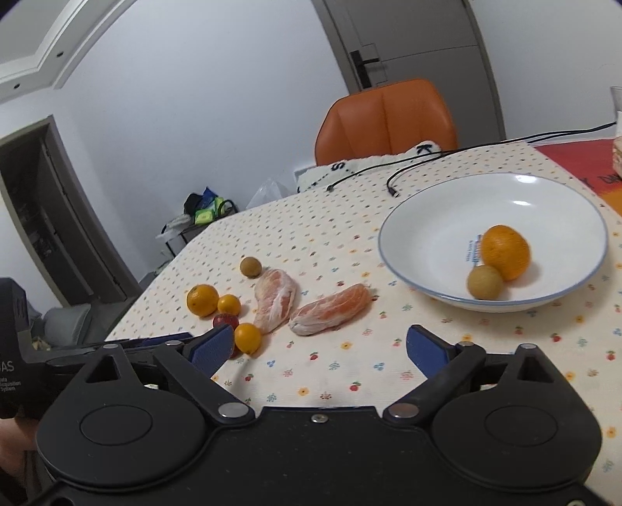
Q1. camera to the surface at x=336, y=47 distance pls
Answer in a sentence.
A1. In this image, the depth of the surface at x=336, y=47 is roughly 4.4 feet.

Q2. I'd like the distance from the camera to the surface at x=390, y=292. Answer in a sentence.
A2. The camera sees the surface at x=390, y=292 at a depth of 0.8 feet.

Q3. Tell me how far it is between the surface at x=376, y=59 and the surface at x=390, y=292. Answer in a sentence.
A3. The surface at x=376, y=59 and the surface at x=390, y=292 are 5.3 feet apart.

